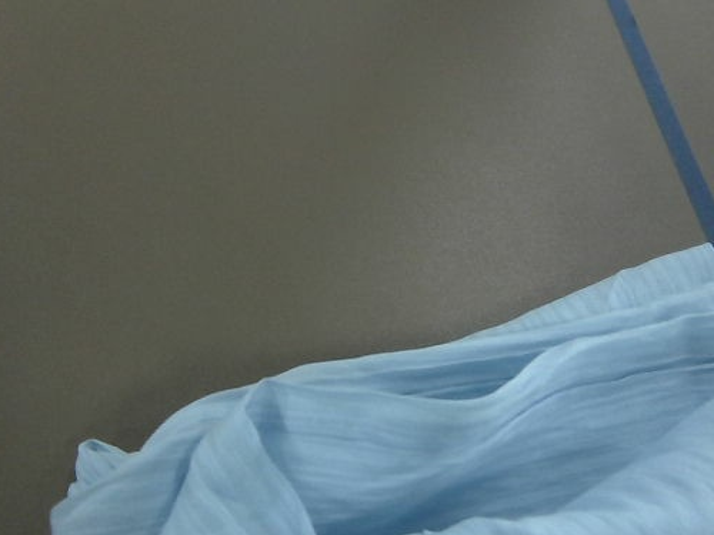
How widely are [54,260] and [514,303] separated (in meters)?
0.156

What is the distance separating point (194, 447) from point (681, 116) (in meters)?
0.240

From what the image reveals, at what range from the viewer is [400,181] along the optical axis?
251 mm

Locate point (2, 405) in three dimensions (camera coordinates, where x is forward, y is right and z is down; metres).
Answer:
(0.194, -0.105, 0.041)

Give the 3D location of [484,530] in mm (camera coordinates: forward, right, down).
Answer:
(162, 31, 65)

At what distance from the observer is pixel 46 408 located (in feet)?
0.641

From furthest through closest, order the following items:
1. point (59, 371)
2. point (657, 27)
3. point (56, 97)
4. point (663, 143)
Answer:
point (657, 27) > point (663, 143) > point (56, 97) > point (59, 371)

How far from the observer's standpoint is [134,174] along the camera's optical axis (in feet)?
0.783

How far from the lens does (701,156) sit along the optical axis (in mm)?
275

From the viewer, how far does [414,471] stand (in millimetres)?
181

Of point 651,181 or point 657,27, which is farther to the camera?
point 657,27

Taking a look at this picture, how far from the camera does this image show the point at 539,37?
29.7 centimetres

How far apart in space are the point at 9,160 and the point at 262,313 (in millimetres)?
107

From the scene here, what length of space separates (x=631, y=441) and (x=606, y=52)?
179 mm

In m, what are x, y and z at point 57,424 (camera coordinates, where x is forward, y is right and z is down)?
(0.194, -0.088, 0.046)

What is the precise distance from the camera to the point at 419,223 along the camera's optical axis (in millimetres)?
243

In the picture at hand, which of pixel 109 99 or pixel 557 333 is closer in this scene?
pixel 557 333

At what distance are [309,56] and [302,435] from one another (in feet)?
0.542

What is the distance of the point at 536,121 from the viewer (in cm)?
27.3

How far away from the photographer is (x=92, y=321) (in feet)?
0.690

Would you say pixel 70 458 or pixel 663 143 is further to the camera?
pixel 663 143

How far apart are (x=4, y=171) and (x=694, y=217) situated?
0.256 m

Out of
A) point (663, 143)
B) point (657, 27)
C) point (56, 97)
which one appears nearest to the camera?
point (56, 97)
